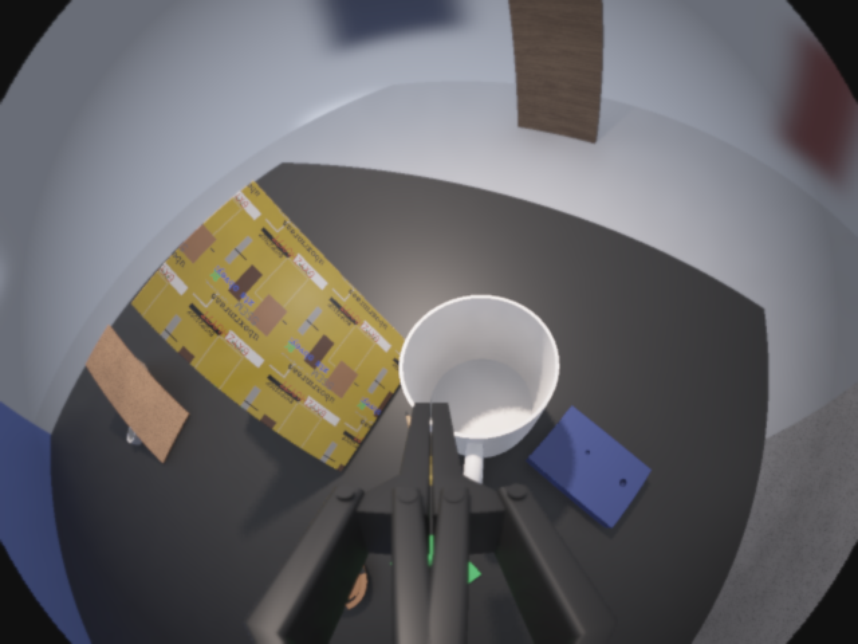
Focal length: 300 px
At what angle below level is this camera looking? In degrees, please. 53
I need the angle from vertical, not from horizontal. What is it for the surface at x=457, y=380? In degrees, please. 90
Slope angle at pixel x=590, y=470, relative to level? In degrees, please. 0
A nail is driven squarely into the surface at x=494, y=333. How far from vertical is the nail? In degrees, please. 88
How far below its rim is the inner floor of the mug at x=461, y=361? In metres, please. 0.08
